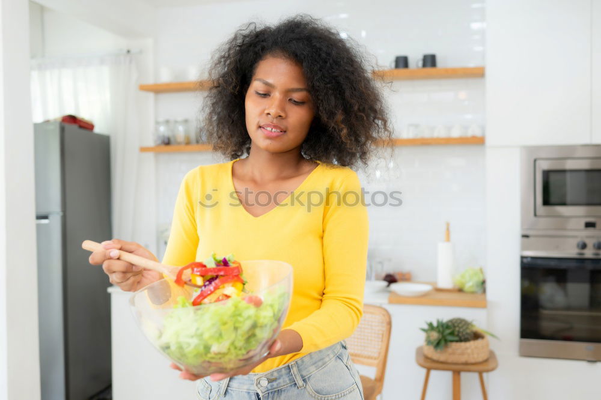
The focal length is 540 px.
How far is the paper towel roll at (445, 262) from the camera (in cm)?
307.8
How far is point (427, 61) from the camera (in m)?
3.35
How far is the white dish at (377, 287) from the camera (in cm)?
316.8
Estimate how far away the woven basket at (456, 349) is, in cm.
255.5
